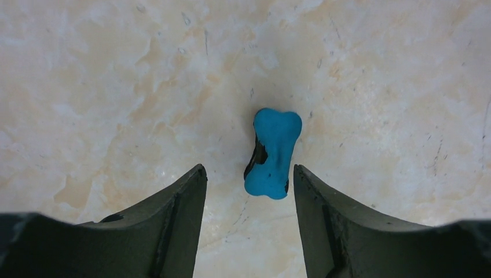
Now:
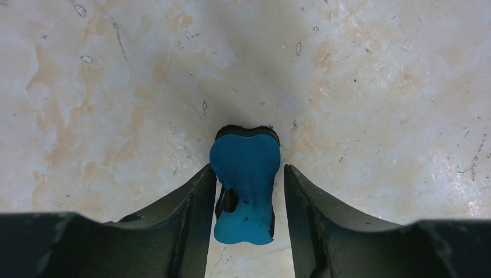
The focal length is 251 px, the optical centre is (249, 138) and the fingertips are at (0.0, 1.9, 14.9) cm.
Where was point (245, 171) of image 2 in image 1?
[275, 135]
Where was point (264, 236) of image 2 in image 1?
[281, 192]
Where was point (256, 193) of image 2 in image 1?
[281, 153]
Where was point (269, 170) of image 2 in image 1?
[292, 137]
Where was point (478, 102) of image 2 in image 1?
[436, 116]
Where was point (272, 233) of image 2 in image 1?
[286, 190]
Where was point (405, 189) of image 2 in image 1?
[386, 176]
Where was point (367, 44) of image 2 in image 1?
[363, 67]
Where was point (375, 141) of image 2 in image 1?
[366, 134]
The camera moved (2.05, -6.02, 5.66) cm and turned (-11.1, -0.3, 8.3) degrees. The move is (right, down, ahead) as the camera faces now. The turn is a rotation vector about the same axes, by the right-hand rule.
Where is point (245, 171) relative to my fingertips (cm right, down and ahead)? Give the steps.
In image 1: (275, 135)
Lens distortion: small
With the camera's turn undone = (275, 135) rotated by (11.1, 0.3, -8.3) degrees = (273, 82)
Disparity in y = 82 - 171 = -89 px
Pixels from centre = 82 - 138 = -56 px
Depth = (focal length · move down - pixels from centre · move ahead) / disparity = (251 · (-6.02) - (-56) · 5.66) / (-89) = (-1511.02 - (-316.96)) / (-89) = -1194.06 / (-89) = 13.4 cm
Right of the camera = (x - centre x) · depth / focal length = (245 - 249) · 13.4 / 251 = -0.2 cm
Down from the camera = (y - centre y) · depth / focal length = (171 - 138) · 13.4 / 251 = 1.8 cm
Offset = (right, down, depth) - fingertips = (-0.2, 1.8, 13.4) - (0.0, 1.9, 14.9) = (-0.2, -0.1, -1.5) cm
Is that point where the fingertips would close? maybe
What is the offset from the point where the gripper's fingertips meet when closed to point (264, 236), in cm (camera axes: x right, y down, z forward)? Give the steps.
In image 1: (281, 192)
Lens distortion: small
With the camera's turn undone = (281, 192) rotated by (11.1, 0.3, -8.3) degrees = (286, 138)
Disparity in y = 138 - 236 = -98 px
Pixels from centre = 138 - 138 = 0 px
Depth = (focal length · move down - pixels from centre · move ahead) / disparity = (251 · (-6.02) - 0 · 5.66) / (-98) = (-1511.02 - 0) / (-98) = -1511.02 / (-98) = 15.4 cm
Right of the camera = (x - centre x) · depth / focal length = (264 - 249) · 15.4 / 251 = 0.9 cm
Down from the camera = (y - centre y) · depth / focal length = (236 - 138) · 15.4 / 251 = 6.0 cm
Offset = (right, down, depth) - fingertips = (0.9, 6.0, 15.4) - (0.0, 1.9, 14.9) = (0.9, 4.1, 0.5) cm
Is that point where the fingertips would close? no
